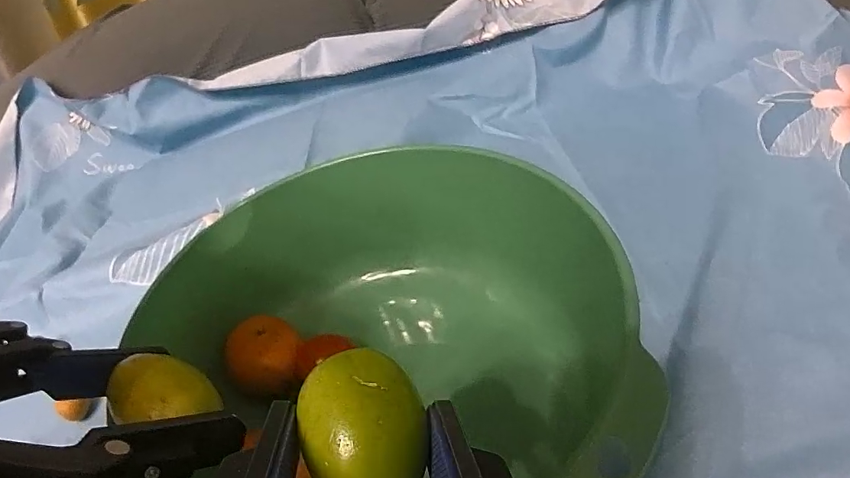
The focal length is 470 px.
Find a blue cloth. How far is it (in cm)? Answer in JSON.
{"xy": [699, 135], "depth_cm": 31.5}
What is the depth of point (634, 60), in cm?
38.9
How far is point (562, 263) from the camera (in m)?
0.19
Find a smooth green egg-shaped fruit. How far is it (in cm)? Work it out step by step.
Pixel: (363, 432)
Endpoints: (307, 467), (423, 409)
Size in pixels = sqrt((423 - 307)^2 + (467 - 409)^2) = 130 px
Real size ≈ 3.0 cm
Distance = focal length * real size / size in pixels = 470 * 3.0 / 130 = 10.8 cm
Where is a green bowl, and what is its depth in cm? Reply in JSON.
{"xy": [465, 263], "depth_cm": 24.0}
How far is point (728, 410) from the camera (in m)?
0.16
